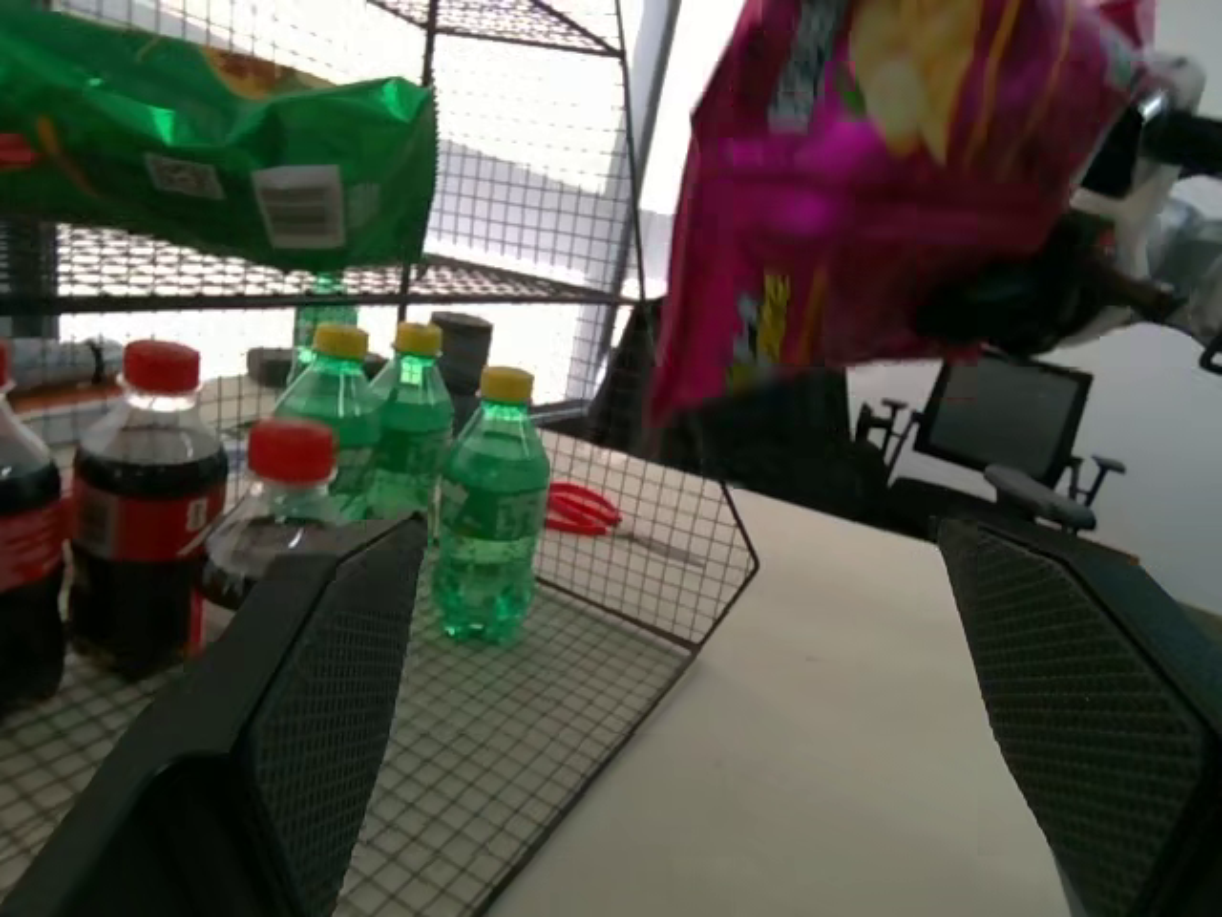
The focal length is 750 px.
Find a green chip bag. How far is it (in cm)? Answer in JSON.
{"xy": [180, 142], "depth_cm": 18.2}
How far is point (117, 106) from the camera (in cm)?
17.9
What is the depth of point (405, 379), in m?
0.47
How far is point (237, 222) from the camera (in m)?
0.21
